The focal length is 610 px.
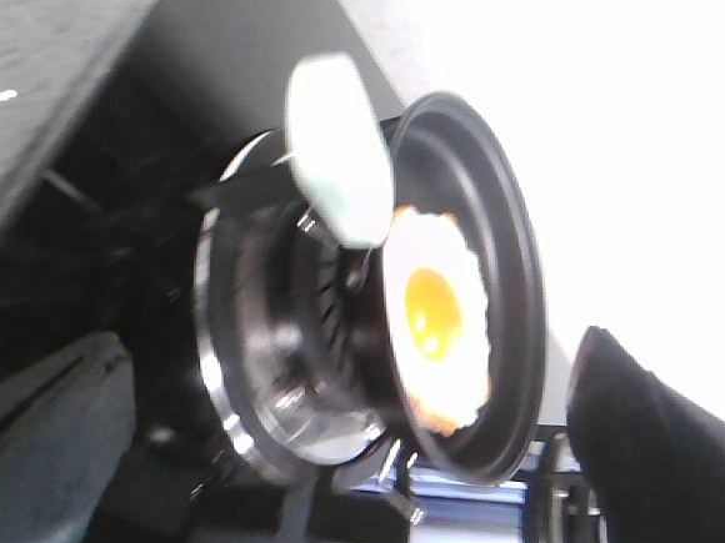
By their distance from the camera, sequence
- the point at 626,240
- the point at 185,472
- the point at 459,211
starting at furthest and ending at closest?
the point at 626,240 > the point at 459,211 > the point at 185,472

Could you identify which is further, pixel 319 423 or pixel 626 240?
pixel 626 240

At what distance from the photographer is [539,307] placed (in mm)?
337

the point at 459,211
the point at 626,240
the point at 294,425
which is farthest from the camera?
the point at 626,240

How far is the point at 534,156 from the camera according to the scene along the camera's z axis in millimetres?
581

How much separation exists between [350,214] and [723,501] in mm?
105

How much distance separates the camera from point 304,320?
256 mm

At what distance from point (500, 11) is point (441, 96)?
239 millimetres

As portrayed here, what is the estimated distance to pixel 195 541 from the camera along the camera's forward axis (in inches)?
9.09

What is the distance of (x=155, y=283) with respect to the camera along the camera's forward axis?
231 mm

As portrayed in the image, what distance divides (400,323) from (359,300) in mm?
34

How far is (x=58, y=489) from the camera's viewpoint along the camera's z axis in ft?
0.263

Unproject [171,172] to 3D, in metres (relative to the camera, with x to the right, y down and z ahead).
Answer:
(-0.076, -0.039, 0.244)

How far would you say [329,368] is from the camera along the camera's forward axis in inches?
10.20

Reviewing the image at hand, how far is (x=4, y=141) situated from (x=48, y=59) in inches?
1.40

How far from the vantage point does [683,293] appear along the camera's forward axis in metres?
0.720

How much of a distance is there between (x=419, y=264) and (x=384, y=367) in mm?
63

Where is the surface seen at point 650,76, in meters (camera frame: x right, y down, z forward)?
(0.227, -0.154, 0.478)

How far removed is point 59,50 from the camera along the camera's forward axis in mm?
213

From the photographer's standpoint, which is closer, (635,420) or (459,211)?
(635,420)

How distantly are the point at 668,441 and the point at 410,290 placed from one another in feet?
0.567

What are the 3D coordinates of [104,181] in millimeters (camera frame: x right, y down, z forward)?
(-91, -32, 218)
